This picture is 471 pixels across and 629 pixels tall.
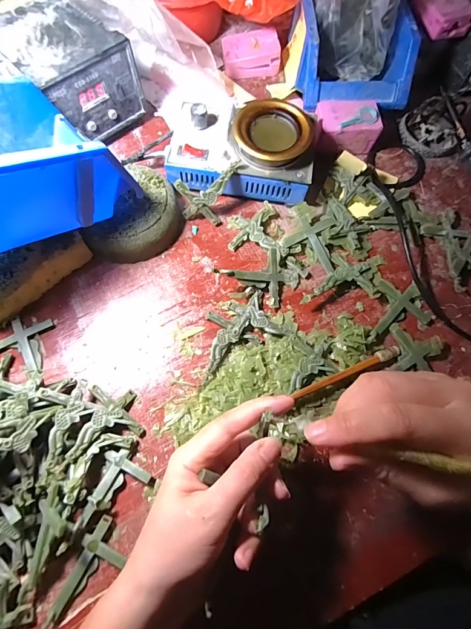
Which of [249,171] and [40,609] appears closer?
[40,609]

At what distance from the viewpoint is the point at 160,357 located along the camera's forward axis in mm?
316

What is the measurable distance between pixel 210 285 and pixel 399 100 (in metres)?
0.311

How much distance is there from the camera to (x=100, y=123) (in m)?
0.367

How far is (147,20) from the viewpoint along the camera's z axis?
33.3 cm

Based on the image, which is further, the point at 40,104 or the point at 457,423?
the point at 40,104

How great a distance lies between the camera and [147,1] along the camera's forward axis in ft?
1.038

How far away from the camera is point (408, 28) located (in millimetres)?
379

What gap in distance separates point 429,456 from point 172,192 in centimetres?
30.5

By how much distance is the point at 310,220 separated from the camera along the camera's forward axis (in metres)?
0.352

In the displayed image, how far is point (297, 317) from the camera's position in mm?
338

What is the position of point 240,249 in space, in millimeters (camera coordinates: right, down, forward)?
(5, -70, 361)

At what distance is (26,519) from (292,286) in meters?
0.298

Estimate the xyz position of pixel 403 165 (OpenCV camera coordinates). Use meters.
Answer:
(0.200, -0.178, 0.411)

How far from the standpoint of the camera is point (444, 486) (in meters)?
0.196

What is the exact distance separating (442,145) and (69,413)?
0.507m

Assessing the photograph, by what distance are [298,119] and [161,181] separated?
0.154 m

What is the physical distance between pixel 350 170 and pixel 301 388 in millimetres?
242

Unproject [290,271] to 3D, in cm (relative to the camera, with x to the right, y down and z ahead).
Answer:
(5.5, -4.3, 34.6)

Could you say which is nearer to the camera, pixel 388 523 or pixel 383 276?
pixel 388 523

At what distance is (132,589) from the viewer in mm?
196

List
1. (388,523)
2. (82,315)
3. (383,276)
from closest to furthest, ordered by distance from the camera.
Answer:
(388,523), (82,315), (383,276)

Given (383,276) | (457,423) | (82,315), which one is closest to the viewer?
(457,423)
